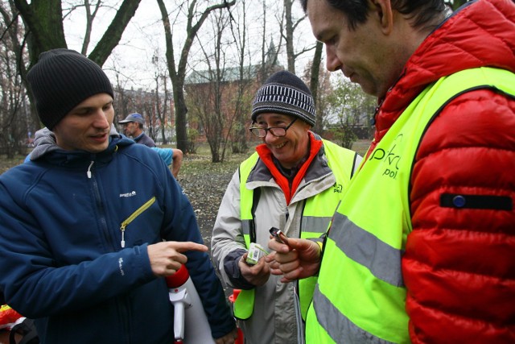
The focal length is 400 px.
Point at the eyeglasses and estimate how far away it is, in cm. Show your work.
Location: (271, 130)
Endpoints: (252, 133), (294, 122)
Size in pixels = √((294 - 252)² + (133 - 122)²) = 43 px
Real size ≈ 13.8 cm
Distance = focal length × real size / size in pixels = 400 × 13.8 / 43 = 128.4 cm
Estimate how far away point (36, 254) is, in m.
0.943
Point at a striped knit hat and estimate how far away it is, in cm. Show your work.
Location: (64, 83)
Endpoints: (35, 99), (98, 65)
Size in pixels = √((98 - 35)² + (99 - 65)²) = 72 px
Real size ≈ 18.2 cm
Distance = focal length × real size / size in pixels = 400 × 18.2 / 72 = 101.1 cm
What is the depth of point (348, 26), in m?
0.714
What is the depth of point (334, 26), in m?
0.732
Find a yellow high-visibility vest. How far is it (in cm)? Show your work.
Location: (310, 218)
Endpoints: (241, 318), (337, 146)
Size in pixels = √((337 - 241)² + (318 - 146)²) = 197 px
Real size ≈ 58.1 cm
Distance = focal length × real size / size in pixels = 400 × 58.1 / 197 = 118.0 cm
